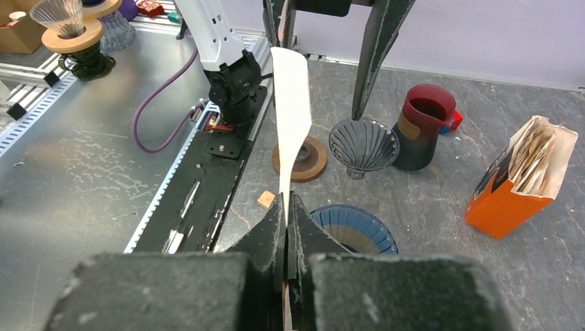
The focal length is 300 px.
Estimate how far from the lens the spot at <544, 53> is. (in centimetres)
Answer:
65.9
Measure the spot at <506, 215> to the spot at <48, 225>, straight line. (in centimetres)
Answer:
70.1
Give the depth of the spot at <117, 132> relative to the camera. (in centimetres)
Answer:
60.0
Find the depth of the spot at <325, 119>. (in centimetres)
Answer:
61.0
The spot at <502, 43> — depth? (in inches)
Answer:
26.1
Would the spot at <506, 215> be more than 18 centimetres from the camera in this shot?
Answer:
Yes
